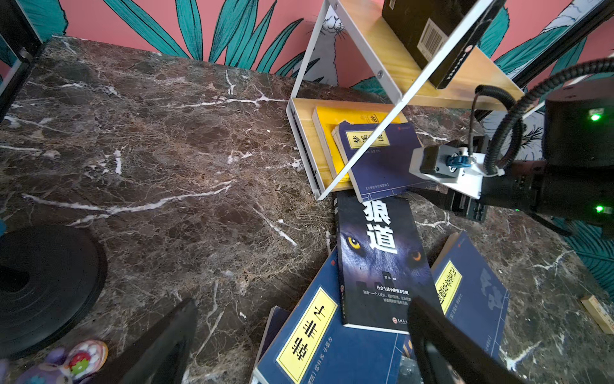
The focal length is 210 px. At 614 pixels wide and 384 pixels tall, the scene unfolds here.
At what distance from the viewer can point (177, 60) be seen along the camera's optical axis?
1.416 feet

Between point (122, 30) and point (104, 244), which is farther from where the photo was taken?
point (122, 30)

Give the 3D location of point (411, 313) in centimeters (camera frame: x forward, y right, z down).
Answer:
(9.3, 4.8, 5.2)

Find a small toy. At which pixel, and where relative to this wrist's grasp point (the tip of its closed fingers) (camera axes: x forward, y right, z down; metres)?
(76, 359), offset (0.088, -0.189, 0.087)

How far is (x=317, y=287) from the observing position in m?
0.270

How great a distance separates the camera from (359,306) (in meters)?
0.266

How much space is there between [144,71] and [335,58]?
1.321 ft

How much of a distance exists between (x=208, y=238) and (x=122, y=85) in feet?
0.963

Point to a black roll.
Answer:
[43, 282]

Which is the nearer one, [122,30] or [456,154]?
[456,154]

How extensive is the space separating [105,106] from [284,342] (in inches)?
16.00

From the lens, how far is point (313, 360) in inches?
8.74

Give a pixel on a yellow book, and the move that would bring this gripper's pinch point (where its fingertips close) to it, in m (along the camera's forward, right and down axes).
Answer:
(324, 117), offset (0.303, 0.044, -0.168)

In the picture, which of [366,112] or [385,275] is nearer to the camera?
[385,275]

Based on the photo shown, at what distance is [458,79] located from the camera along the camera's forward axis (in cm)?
27.5

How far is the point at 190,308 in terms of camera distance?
89 millimetres

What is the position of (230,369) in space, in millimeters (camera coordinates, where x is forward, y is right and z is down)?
(231, -75, 185)

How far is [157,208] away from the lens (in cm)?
28.6

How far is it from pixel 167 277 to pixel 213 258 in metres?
0.053

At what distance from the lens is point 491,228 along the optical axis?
0.486 m
